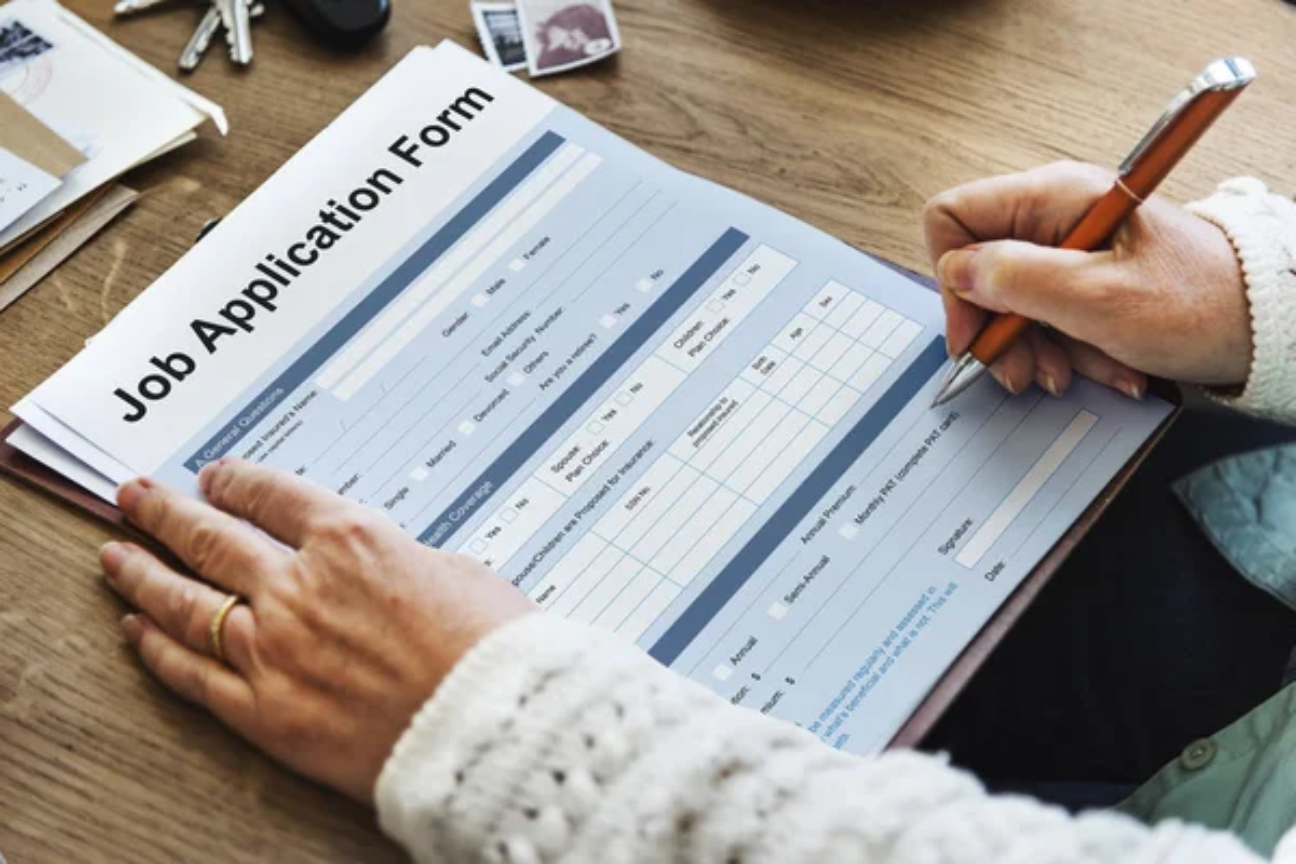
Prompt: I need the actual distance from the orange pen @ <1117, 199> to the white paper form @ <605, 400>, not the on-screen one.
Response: approx. 152 millimetres

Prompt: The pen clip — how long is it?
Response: approx. 43 millimetres

